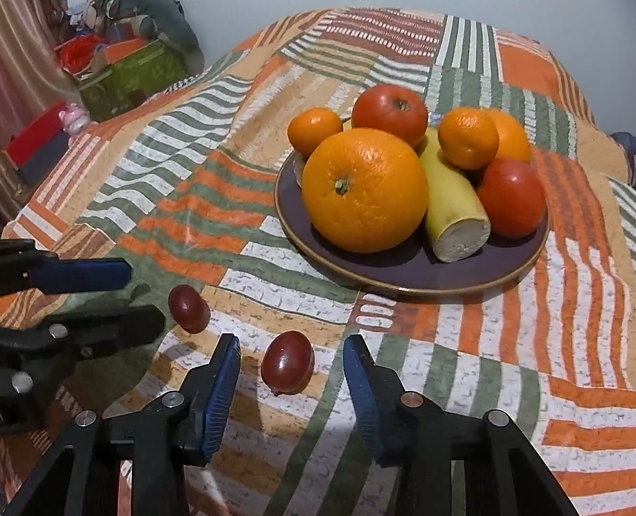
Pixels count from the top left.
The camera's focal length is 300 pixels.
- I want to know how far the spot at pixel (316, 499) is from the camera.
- 8.5 cm.
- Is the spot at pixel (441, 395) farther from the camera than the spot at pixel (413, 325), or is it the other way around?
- The spot at pixel (413, 325).
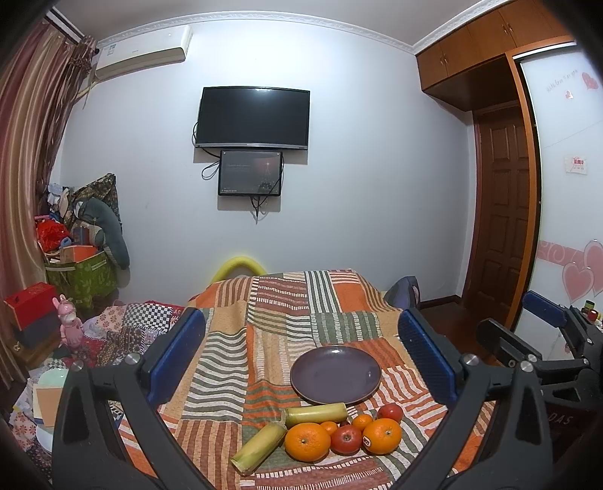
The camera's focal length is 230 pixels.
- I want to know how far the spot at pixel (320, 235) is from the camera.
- 158.9 cm.
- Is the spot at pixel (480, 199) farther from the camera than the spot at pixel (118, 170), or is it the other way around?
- The spot at pixel (480, 199).
